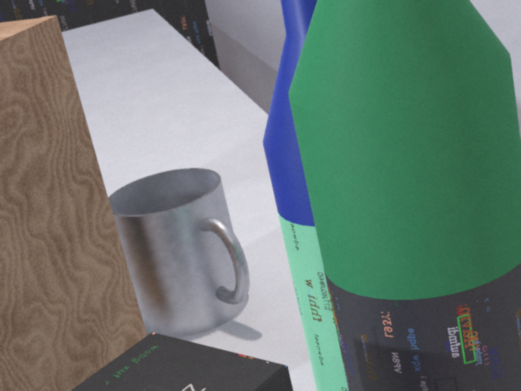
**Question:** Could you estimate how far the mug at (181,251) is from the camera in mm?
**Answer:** 709

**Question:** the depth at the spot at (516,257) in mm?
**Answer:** 398

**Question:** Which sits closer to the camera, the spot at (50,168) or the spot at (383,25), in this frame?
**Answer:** spot at (383,25)

